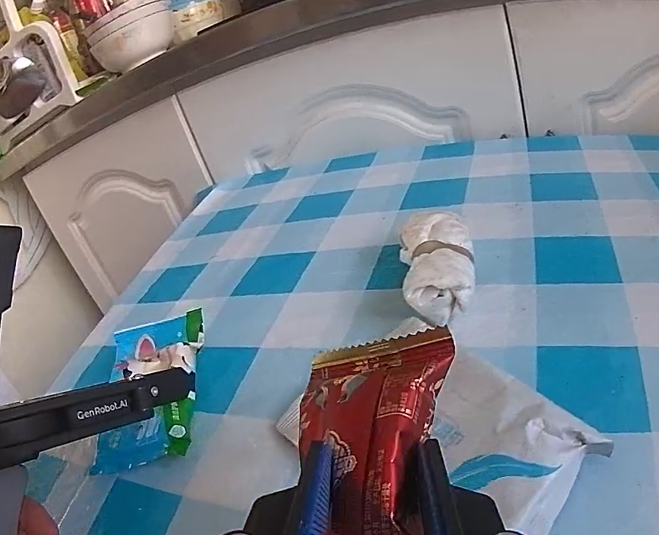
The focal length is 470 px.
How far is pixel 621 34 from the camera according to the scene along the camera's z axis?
0.38 metres

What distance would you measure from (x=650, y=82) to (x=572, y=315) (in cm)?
35.1

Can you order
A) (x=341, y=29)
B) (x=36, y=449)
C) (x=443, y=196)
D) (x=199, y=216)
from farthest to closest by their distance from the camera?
(x=199, y=216) → (x=341, y=29) → (x=443, y=196) → (x=36, y=449)

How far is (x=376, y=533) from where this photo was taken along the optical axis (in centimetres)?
9.4

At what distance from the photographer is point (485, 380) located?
0.20m

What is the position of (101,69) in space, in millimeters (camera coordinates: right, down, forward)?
(-369, -328, 648)

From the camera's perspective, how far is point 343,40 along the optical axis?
483mm

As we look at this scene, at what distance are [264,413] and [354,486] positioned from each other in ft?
0.52

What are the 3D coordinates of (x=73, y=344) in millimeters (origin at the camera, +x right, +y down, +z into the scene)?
(-556, 145, 901)

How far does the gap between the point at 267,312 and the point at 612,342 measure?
0.23 m

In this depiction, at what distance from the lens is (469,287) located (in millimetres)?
249

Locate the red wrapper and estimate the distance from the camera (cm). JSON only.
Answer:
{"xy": [378, 443], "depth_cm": 10.7}

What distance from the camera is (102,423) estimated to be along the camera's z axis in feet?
0.58

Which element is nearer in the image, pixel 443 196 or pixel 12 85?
pixel 443 196

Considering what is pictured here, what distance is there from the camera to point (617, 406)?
182 millimetres

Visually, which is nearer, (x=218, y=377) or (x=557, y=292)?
(x=557, y=292)

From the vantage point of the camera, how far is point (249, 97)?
1.813 ft

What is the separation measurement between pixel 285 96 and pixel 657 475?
52.4 cm
